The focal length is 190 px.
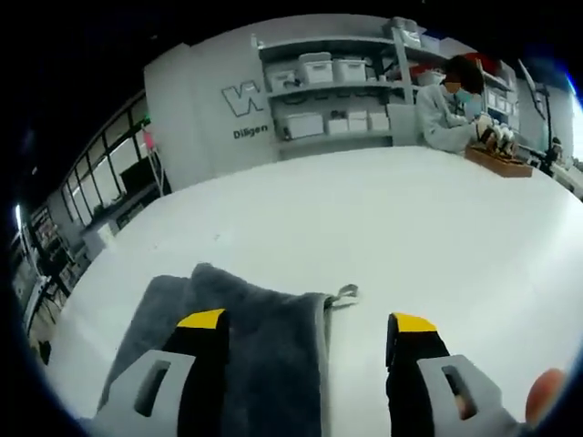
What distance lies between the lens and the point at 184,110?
1789 mm

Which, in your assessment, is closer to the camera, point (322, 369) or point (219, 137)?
point (322, 369)

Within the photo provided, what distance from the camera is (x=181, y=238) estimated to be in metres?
0.399

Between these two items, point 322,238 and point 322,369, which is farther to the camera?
point 322,238

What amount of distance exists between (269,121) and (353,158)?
190.3 cm

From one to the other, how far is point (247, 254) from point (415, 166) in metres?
0.580

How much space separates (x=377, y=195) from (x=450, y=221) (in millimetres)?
174

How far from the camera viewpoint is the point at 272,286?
23.6 centimetres

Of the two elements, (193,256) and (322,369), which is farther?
(193,256)

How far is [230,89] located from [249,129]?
63.2 centimetres

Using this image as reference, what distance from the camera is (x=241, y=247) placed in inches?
12.72

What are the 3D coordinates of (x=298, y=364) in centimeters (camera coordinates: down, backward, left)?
(11.3, -12.9, 0.4)

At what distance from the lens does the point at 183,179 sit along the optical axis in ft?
7.308

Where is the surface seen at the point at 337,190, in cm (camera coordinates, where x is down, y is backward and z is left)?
(-8.8, -45.4, -8.3)

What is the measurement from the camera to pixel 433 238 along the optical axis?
24.8 cm

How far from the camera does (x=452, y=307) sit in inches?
5.90

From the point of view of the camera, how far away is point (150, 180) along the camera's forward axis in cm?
210.6

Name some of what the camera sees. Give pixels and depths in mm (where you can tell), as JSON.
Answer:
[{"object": "seated person", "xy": [451, 109]}, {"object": "white table", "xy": [392, 218], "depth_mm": 315}]
